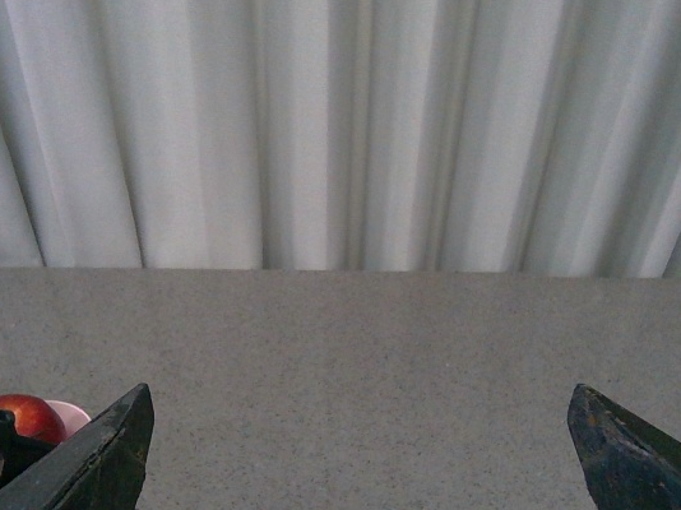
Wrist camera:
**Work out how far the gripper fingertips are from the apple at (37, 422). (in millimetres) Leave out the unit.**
342

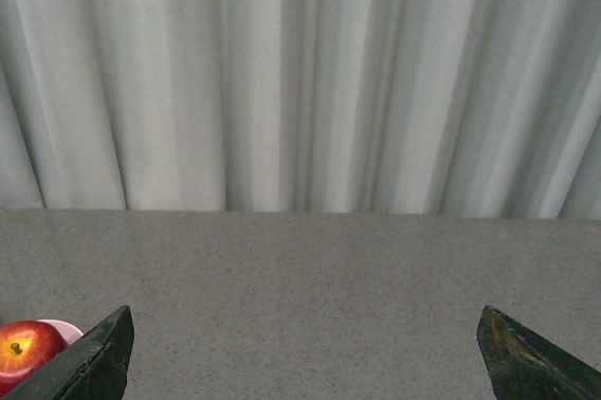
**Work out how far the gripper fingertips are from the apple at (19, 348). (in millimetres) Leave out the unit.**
339

